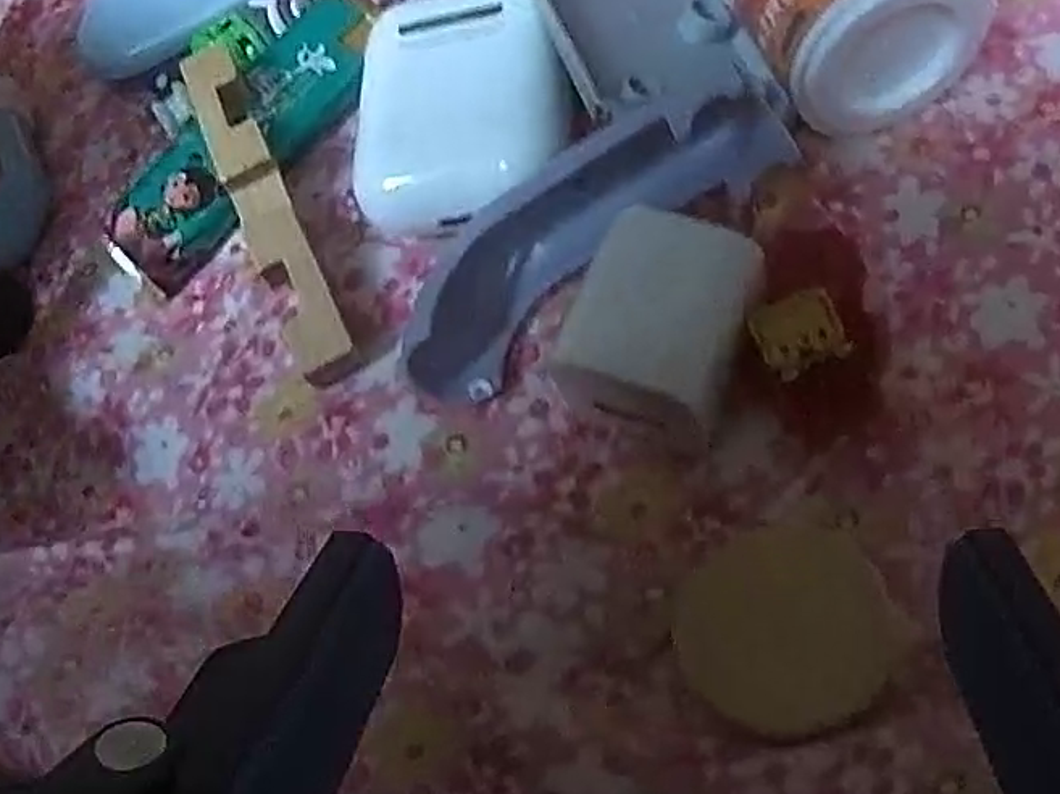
Operator: what is distance of the white case near column 468, row 96 to the camera
Measure in m.
Robot: 0.180 m.
Operator: what is distance of the round tan disc near column 781, row 628 to the camera
Measure in m.
Robot: 0.132 m.
Operator: With the gripper opened to 0.01 m, will the round tan disc near column 781, row 628 fit between the fingers? (yes/no)
Robot: No.
